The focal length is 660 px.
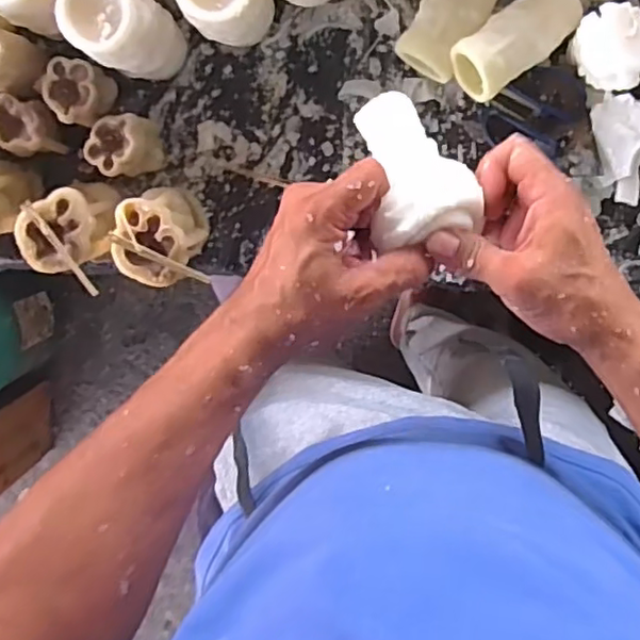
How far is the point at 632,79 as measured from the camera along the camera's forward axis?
1.580 feet

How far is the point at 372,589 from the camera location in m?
0.289

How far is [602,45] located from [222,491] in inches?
17.93

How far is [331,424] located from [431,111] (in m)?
0.281

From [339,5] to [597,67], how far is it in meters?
0.231

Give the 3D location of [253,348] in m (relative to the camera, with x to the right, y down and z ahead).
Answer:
(-0.036, 0.014, 0.390)

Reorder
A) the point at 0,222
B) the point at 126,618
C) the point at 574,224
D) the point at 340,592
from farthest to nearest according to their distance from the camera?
the point at 0,222 → the point at 126,618 → the point at 574,224 → the point at 340,592

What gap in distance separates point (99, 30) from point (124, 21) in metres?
0.019

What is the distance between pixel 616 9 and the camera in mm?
455

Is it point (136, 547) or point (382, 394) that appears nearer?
point (136, 547)

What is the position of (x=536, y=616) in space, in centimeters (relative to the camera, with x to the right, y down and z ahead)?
(8.2, 10.9, 26.1)

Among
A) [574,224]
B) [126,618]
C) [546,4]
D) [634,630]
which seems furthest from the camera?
[546,4]

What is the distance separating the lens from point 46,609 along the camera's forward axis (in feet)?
1.191

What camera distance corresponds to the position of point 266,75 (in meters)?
0.578

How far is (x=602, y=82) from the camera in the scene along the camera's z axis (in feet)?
1.640

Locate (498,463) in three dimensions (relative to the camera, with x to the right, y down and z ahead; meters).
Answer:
(0.098, 0.076, 0.366)

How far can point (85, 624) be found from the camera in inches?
14.71

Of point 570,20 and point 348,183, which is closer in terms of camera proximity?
point 348,183

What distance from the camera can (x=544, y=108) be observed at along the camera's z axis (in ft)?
1.753

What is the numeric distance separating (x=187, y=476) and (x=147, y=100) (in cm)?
36.0

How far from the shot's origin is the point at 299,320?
1.258ft

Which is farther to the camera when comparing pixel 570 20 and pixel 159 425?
pixel 570 20

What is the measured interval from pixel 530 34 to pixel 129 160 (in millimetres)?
344
